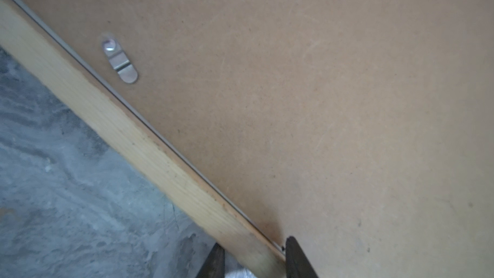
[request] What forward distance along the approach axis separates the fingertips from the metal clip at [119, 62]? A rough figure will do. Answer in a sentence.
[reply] Counting only the direction the gripper points, the metal clip at [119, 62] is ahead of the jaw tips by 4 cm.
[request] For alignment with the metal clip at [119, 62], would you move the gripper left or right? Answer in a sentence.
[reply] The lateral correction needed for the metal clip at [119, 62] is to the left.
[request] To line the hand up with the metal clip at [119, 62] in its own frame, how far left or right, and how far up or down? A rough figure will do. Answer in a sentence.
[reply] To center the metal clip at [119, 62] on the tool axis, the gripper moves 7 cm to the left and 8 cm up.
